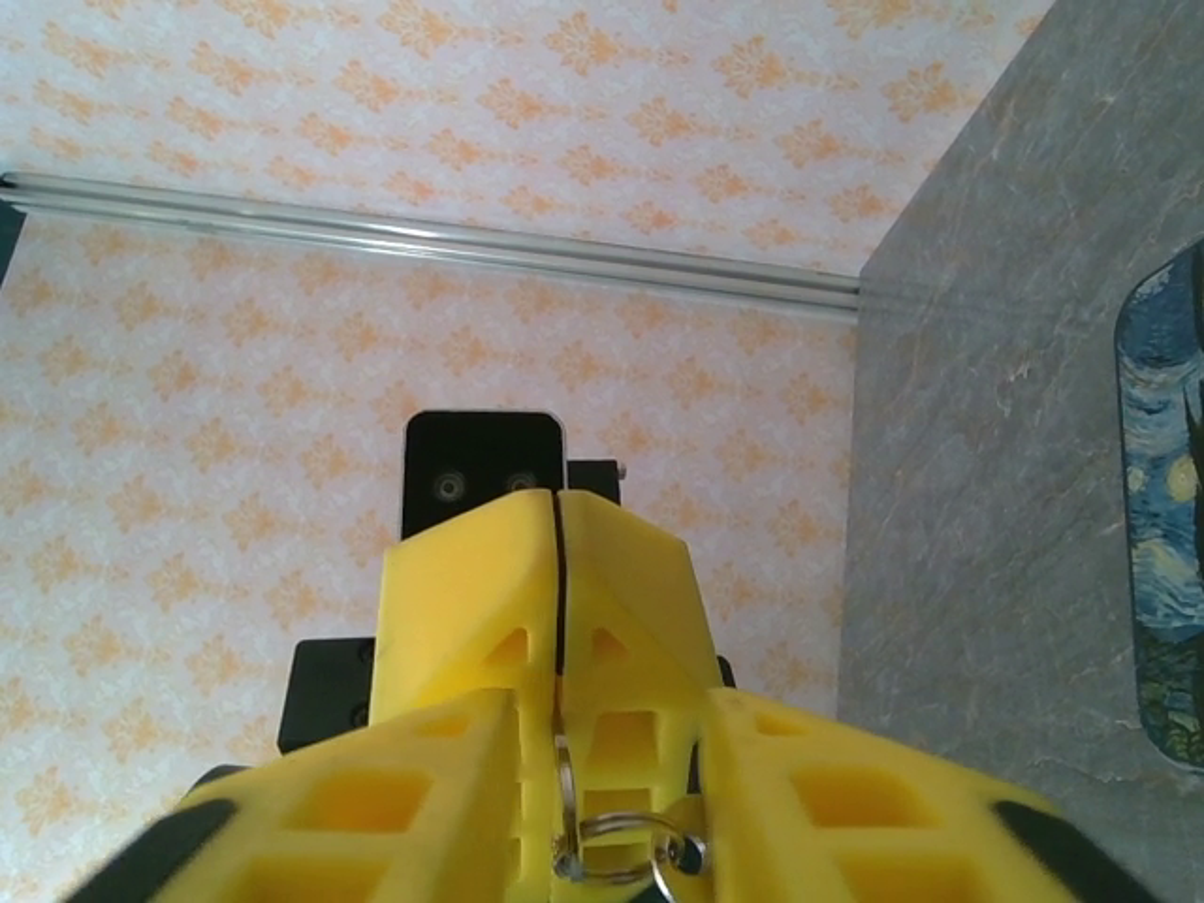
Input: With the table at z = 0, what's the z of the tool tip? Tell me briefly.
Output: I'd estimate 210 millimeters.
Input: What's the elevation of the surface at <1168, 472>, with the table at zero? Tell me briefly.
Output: It's 75 millimeters up.
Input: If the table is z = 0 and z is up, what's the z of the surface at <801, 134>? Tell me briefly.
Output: It's 105 millimeters up.
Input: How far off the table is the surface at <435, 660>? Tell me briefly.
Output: It's 233 millimeters up.
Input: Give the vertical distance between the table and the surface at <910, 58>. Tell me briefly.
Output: Its height is 55 millimeters.
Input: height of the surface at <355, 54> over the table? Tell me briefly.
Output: It's 464 millimeters up.
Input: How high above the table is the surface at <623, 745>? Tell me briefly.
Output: Its height is 208 millimeters.
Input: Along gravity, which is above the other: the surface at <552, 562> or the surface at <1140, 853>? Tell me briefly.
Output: It's the surface at <552, 562>.
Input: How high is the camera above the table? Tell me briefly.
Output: The camera is at 213 millimeters.
